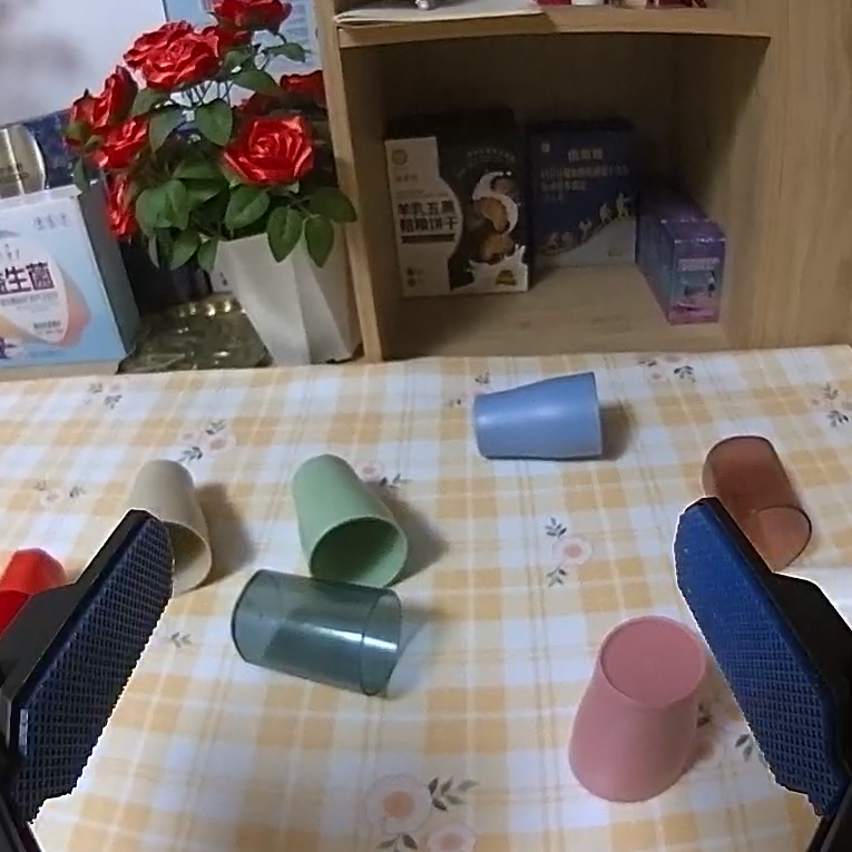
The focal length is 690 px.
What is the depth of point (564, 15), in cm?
55.0
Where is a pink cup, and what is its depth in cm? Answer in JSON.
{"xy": [636, 726], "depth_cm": 27.4}
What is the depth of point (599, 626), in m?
0.425
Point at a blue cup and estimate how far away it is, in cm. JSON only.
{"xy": [549, 420], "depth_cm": 55.3}
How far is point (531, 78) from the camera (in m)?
0.909
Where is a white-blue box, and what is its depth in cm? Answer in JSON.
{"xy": [41, 294], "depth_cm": 82.8}
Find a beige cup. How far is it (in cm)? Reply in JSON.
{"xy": [165, 495], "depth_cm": 49.1}
